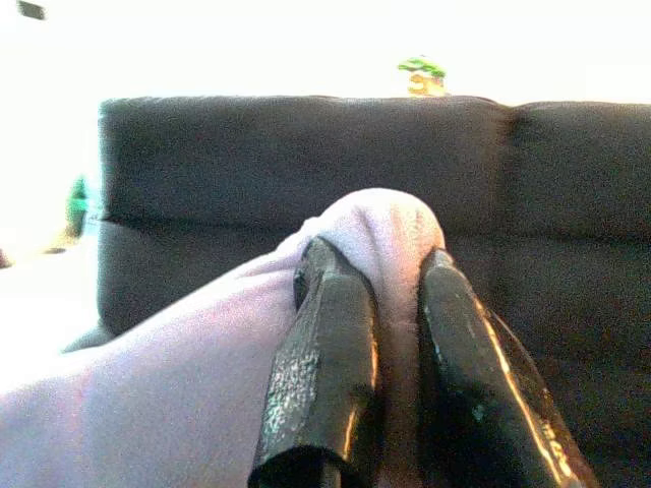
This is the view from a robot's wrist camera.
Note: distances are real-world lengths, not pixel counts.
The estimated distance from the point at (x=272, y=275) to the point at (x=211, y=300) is 1.7 centimeters.
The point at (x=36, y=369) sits 10.9 centimeters from the camera.
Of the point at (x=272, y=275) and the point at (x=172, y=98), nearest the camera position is the point at (x=272, y=275).
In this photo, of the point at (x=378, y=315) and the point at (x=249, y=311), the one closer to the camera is the point at (x=378, y=315).
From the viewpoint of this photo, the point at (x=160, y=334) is 10.1 centimeters away.
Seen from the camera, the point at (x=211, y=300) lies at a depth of 10.5 centimeters.
